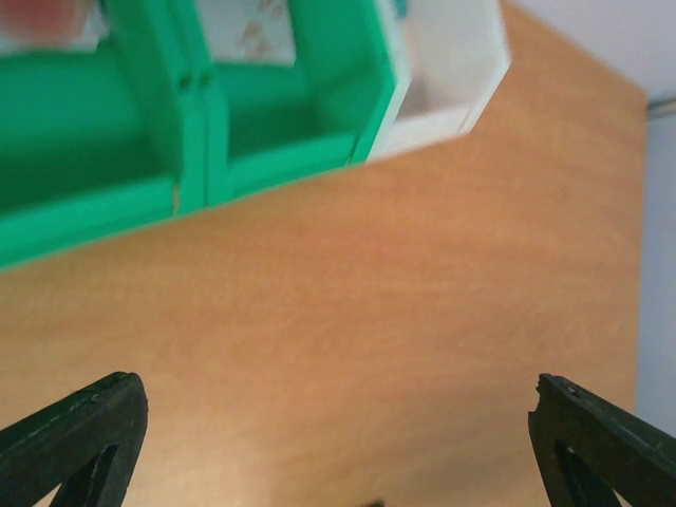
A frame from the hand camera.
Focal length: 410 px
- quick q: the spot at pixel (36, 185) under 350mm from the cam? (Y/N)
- Y
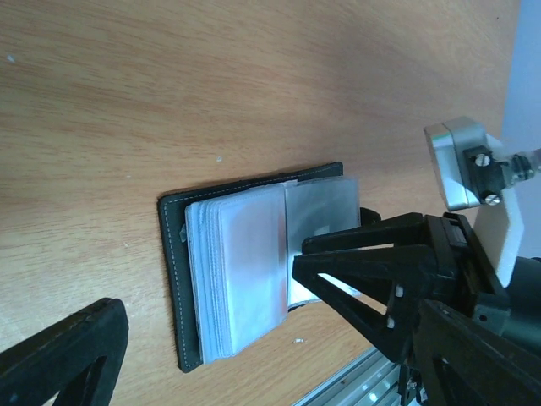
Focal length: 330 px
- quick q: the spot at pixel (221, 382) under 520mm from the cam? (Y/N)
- Y
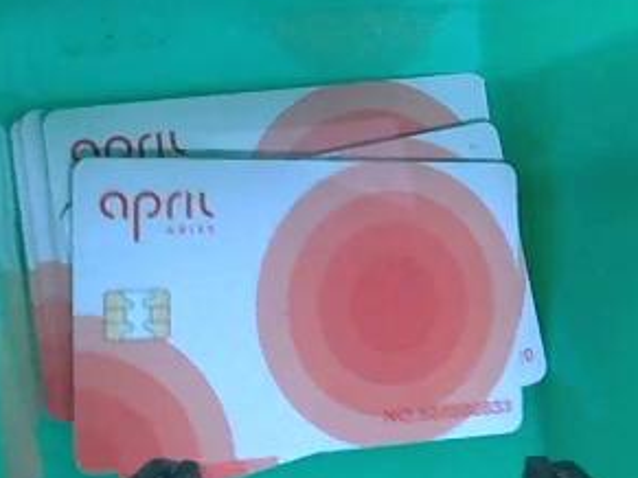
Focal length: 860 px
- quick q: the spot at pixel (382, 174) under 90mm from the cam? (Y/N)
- N
